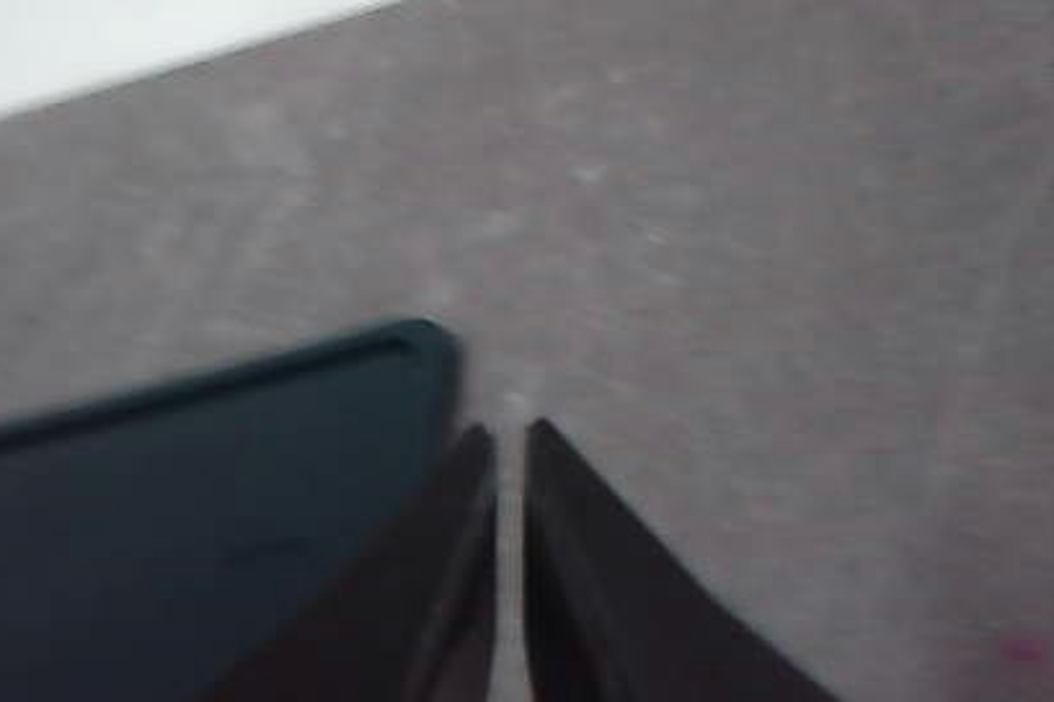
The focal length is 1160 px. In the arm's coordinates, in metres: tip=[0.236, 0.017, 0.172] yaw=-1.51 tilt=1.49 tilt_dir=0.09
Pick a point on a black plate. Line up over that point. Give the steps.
Black plate: at (112, 587)
Going straight down, the gripper lands: below the picture
Gap right in the picture ≈ -0.180 m
Gap up in the picture ≈ 0.172 m
Picture right, in the arm's axes = (cos(yaw), sin(yaw)) = (cos(-1.51), sin(-1.51)) = (0.061, -0.998)
Picture up, in the arm's axes = (-sin(yaw), cos(yaw)) = (0.998, 0.061)
Move = gap right × picture right + gap up × picture up = -0.180 × (0.061, -0.998) + 0.172 × (0.998, 0.061) = (0.161, 0.190) m
New position = tip + move = (0.236, 0.017) + (0.161, 0.190) = (0.397, 0.207) m
Length of the move = √(0.161² + 0.190²) = 0.249 m
Already lined up (within 0.02 m)? 0.249 ≥ 0.02, so no
